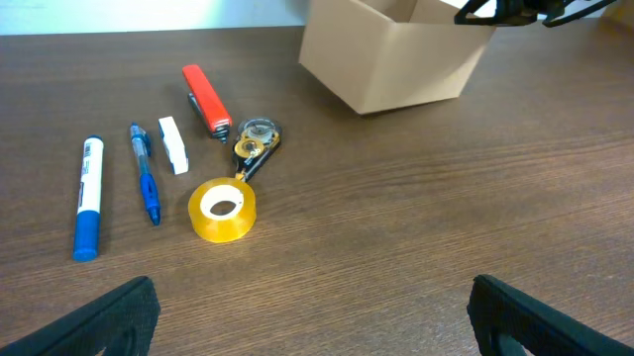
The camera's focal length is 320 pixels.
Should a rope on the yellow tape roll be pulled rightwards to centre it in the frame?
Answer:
yes
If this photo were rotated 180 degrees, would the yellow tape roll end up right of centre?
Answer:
yes
